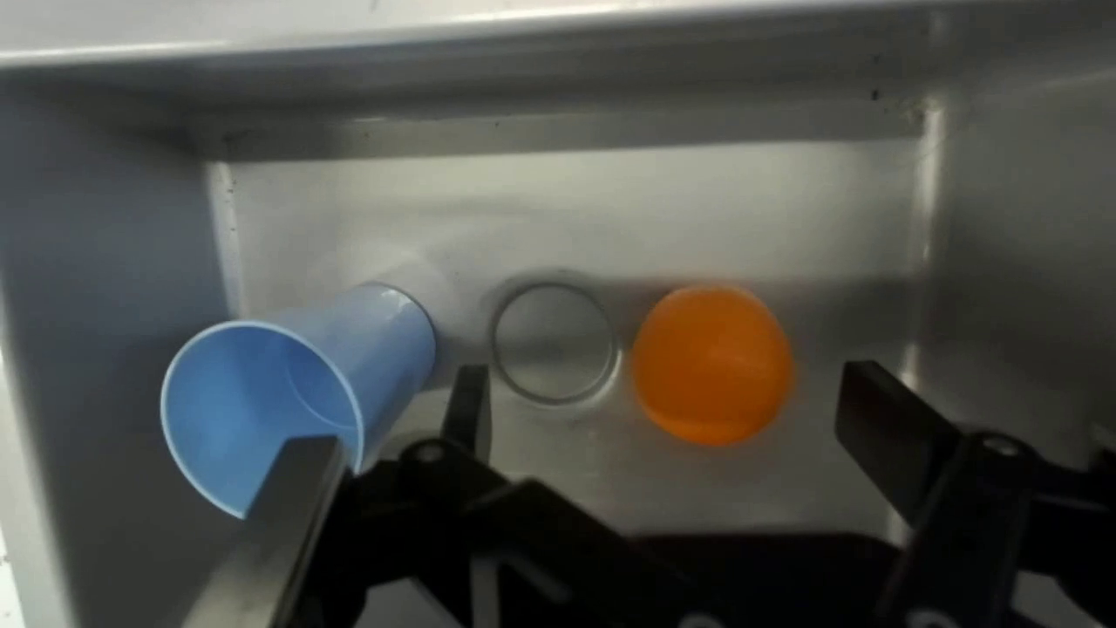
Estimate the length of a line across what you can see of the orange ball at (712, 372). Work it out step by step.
Actual size ≈ 3.9 cm
Edges: (712, 286), (712, 446)
Size in the image = 446 - 286 = 160 px
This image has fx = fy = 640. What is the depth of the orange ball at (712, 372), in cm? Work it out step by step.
Depth = focal length * actual size / size in the image = 640 * 3.9 / 160 = 15.6 cm
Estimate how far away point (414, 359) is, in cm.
18.3
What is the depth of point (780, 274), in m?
0.178
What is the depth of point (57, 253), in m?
0.158
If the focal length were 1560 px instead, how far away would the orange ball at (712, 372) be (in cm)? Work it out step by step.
Depth = focal length * actual size / size in the image = 1560 * 3.9 / 160 = 38.0 cm
